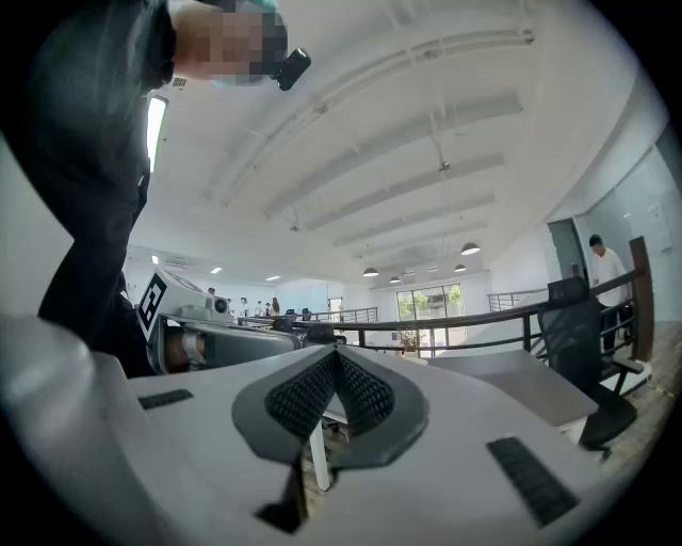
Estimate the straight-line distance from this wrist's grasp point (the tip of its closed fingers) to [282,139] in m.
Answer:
2.49

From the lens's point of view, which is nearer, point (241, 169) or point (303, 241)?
point (241, 169)

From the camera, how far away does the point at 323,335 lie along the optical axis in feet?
4.90

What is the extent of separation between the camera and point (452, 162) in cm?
238.8

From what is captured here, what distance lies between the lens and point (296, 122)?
1.53m

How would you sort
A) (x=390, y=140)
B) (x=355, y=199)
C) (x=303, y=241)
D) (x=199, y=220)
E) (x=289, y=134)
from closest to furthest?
(x=289, y=134), (x=390, y=140), (x=199, y=220), (x=355, y=199), (x=303, y=241)

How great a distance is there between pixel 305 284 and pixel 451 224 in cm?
521.9

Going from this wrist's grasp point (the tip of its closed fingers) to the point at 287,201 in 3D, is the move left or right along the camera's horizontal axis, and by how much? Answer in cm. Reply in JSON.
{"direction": "left", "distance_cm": 111.3}

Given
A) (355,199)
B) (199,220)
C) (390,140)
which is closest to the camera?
(390,140)

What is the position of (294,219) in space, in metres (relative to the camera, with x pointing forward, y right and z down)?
(4.214, -1.195, -1.354)

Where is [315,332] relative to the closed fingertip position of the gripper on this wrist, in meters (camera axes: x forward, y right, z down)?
(1.424, -0.217, 0.576)

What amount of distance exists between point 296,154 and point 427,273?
19.213 feet

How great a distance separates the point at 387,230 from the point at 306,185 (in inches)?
111.00

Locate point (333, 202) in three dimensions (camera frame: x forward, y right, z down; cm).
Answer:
(373.0, -13.3, -161.2)

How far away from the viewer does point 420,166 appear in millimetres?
2668

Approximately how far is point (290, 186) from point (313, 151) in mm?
921

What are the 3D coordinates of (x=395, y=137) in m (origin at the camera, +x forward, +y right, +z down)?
(1.995, 0.880, -2.022)

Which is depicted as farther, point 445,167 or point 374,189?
point 374,189

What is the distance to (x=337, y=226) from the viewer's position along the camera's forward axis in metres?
4.77

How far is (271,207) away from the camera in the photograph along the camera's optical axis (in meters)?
3.53

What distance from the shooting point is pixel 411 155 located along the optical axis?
94.75 inches

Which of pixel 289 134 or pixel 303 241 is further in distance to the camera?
pixel 303 241

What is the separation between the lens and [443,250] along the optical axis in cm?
558.6

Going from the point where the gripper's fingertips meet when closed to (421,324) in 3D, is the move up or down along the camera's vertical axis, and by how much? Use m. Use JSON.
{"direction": "down", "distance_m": 0.367}

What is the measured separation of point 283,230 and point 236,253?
140.1cm

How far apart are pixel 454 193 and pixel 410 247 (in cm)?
272.7

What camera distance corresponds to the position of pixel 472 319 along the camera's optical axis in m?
0.93
